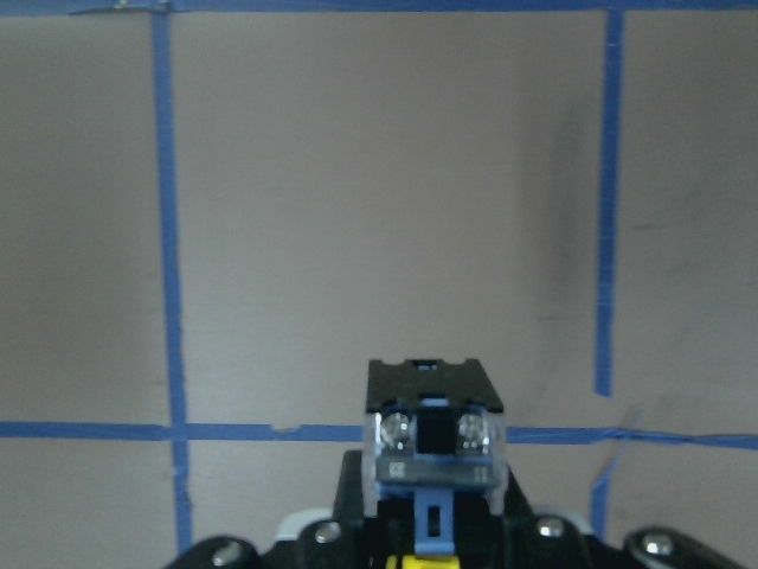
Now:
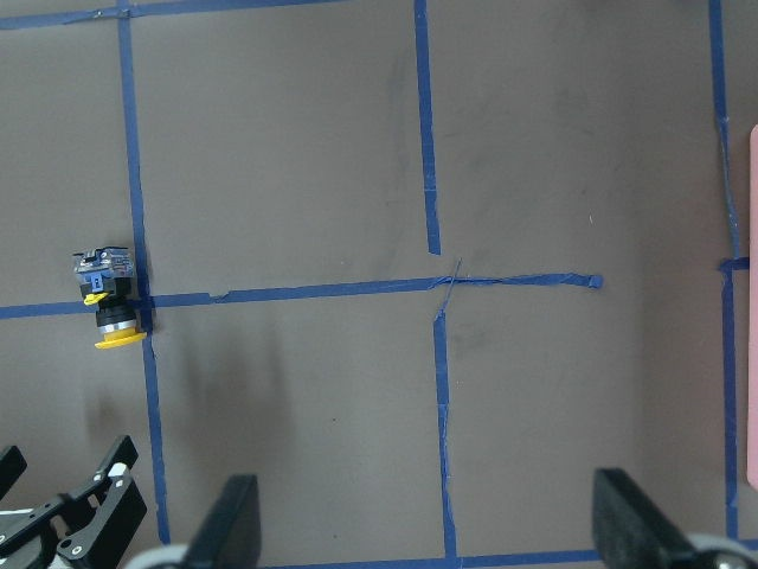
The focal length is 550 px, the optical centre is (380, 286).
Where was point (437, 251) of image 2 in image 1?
[607, 392]
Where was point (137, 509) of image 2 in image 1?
on the gripper
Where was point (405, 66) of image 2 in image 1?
[586, 119]
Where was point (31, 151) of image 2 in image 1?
[17, 209]
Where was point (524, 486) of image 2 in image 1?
out of view
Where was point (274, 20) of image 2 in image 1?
[392, 35]
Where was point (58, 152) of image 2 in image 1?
[58, 213]
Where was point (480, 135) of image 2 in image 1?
[687, 229]
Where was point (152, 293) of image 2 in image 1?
[188, 424]
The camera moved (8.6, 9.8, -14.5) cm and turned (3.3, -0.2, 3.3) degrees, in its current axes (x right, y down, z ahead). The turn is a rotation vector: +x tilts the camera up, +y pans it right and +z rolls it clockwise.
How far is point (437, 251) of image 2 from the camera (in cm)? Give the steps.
Match in image 1: (607, 392)
Lens distortion: small
Corrected for the turn = (607, 392) rotated by (-3.3, 0.2, -3.3) degrees = (619, 412)
Disparity in x = 619 − 437 = 182 px
Pixels from centre = 619 − 380 = 239 px
Depth = (focal length × move right − pixels from centre × move ahead) / disparity = (550 × 8.6 − 239 × (-14.5)) / 182 = (4730 − (-3465.5)) / 182 = 8195.5 / 182 = 45.0 cm
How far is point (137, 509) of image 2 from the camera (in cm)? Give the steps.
Match in image 1: it moves with the camera, so can't triangulate
Depth ≈ 35.0 cm
